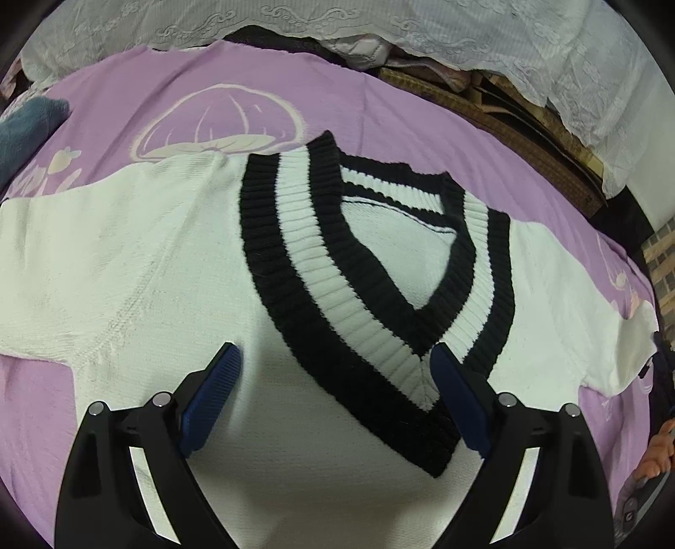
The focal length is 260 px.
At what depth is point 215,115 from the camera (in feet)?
0.627

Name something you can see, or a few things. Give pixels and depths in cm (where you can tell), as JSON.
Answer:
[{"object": "black-and-white striped V-neck collar", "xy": [349, 295], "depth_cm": 13.9}, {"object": "white knit sweater", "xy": [126, 270], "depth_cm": 11.2}, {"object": "dark blue cloth", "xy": [25, 123]}, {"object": "brown woven mat", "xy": [527, 139], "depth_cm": 36.5}, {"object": "purple bedsheet", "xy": [147, 97], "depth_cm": 17.3}]

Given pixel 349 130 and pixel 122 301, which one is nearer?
pixel 122 301

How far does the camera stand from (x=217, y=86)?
20.2cm

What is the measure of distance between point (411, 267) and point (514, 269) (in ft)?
0.334

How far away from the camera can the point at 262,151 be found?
0.181 metres

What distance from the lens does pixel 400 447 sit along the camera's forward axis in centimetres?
10.3

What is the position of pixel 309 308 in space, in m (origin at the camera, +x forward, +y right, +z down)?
(0.132, -0.013, 0.015)

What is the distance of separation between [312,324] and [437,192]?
15.2 centimetres

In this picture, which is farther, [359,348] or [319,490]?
[359,348]

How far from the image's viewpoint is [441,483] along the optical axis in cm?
9.4

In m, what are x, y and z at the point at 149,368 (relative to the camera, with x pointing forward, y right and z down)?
(0.093, -0.086, 0.042)

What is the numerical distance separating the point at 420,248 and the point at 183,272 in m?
0.144

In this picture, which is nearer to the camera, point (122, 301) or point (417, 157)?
point (122, 301)

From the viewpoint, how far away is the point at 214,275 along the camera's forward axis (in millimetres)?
127

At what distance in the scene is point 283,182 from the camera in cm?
16.3

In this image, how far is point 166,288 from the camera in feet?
0.379

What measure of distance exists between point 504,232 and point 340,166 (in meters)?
0.153
